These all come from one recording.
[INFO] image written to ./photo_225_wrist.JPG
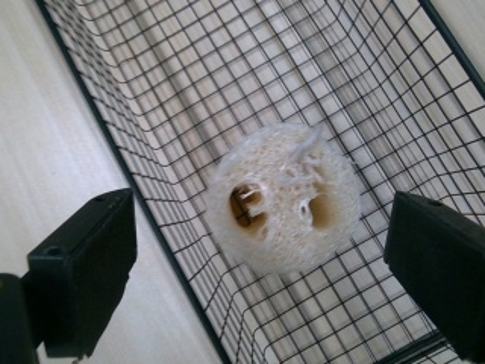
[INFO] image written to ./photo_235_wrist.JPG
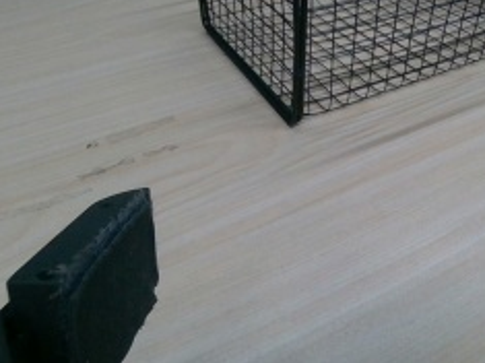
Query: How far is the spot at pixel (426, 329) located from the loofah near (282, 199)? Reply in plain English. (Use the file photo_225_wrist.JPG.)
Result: Straight-line distance, the spot at pixel (426, 329) to the loofah near (282, 199): 5.8 inches.
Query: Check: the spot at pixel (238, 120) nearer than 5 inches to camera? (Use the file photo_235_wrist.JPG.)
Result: No.
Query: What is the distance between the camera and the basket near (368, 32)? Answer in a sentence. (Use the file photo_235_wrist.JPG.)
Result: The basket near (368, 32) lies at roughly 13.1 inches from the camera.
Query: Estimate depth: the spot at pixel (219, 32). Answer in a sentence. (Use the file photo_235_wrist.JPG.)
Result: The distance from the camera to the spot at pixel (219, 32) is 13.7 inches.
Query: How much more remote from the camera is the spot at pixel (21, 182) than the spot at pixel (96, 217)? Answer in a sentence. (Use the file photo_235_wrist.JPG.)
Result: Behind the spot at pixel (96, 217), at a greater camera distance, sits the spot at pixel (21, 182), by 6.4 inches.
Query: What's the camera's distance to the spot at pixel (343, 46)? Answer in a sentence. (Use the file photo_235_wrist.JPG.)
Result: The spot at pixel (343, 46) lies at roughly 12.6 inches from the camera.
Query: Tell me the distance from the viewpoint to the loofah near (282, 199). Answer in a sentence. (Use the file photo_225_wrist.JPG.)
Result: The camera sees the loofah near (282, 199) at a depth of 5.3 inches.
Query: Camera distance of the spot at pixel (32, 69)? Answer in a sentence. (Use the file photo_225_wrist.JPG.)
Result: The estimated depth of the spot at pixel (32, 69) from the camera is 9.0 inches.
